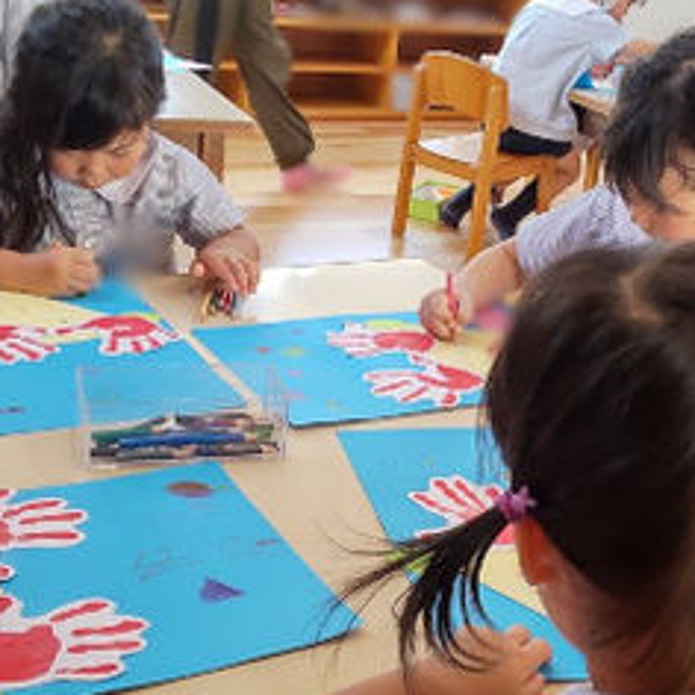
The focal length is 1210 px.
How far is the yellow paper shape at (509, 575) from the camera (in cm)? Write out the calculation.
Edges: (482, 575), (544, 609)
True size ≈ 5.1 cm
Apparent size = sqrt((544 - 482)^2 + (609 - 575)^2) = 71 px
Depth = focal length * true size / apparent size = 1210 * 5.1 / 71 = 86.9 cm
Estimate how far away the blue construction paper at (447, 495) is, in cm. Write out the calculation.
Edges: (434, 426), (551, 681)
True size ≈ 23.5 cm
Apparent size = sqrt((551 - 434)^2 + (681 - 426)^2) = 281 px
Depth = focal length * true size / apparent size = 1210 * 23.5 / 281 = 101.2 cm
